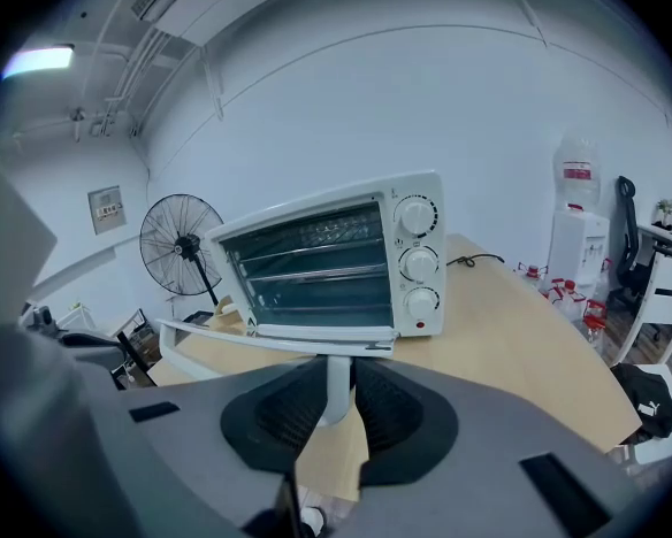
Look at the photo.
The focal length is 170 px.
| the spot at pixel (438,332) camera range | 25.1 cm. |
| the spot at pixel (363,341) range from camera | 28.5 cm. |
| camera depth of the spot at pixel (428,338) | 28.2 cm. |
| camera range to the spot at pixel (382,247) | 25.7 cm. |
